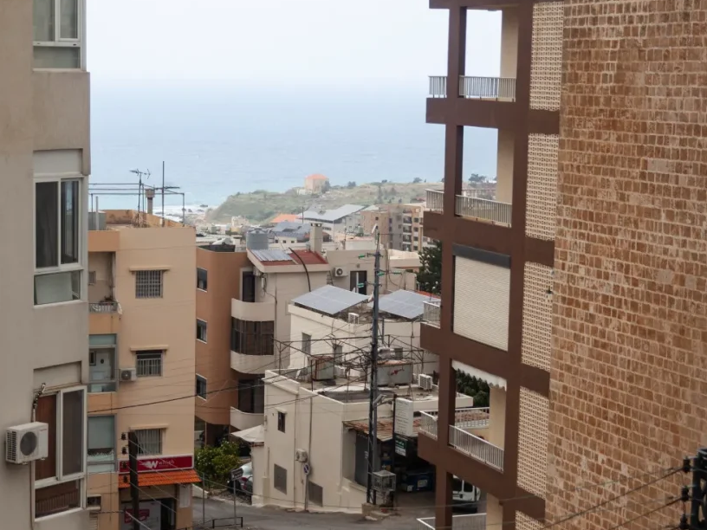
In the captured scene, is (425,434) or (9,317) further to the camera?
(425,434)

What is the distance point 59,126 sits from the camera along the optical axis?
13246mm

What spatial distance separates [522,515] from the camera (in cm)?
2394

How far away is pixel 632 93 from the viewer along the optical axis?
21.0 metres

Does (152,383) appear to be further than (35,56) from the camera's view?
Yes

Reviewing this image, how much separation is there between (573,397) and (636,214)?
335 cm

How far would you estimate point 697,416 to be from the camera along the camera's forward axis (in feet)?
65.2

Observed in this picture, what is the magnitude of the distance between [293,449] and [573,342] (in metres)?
27.7

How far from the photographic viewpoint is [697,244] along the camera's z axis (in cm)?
1982

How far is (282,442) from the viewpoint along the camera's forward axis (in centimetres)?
4935

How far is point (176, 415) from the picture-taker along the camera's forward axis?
140 feet

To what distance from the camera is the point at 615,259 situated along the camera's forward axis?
844 inches

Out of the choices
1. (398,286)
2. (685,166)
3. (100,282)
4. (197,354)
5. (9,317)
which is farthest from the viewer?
(398,286)

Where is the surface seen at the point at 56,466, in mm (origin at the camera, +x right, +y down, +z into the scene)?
(-2852, 1937, 13450)

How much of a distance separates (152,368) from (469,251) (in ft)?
63.5

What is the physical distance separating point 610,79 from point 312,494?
29.7 m

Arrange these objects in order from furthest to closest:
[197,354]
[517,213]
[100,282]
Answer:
1. [197,354]
2. [100,282]
3. [517,213]

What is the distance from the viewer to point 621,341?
2139 cm

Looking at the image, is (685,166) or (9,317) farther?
(685,166)

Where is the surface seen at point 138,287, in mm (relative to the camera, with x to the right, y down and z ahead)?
(-6467, 663, 42199)

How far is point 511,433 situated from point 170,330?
2034cm

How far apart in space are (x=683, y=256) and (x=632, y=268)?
1145 mm

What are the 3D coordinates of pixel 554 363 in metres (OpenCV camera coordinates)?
(3.24, 1.59, 22.98)
